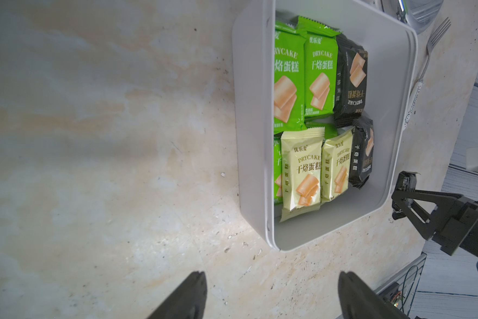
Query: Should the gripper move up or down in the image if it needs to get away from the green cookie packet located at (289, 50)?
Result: down
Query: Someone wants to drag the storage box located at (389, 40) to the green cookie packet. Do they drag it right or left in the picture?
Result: left
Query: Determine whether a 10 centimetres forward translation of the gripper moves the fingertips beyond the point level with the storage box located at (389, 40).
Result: No
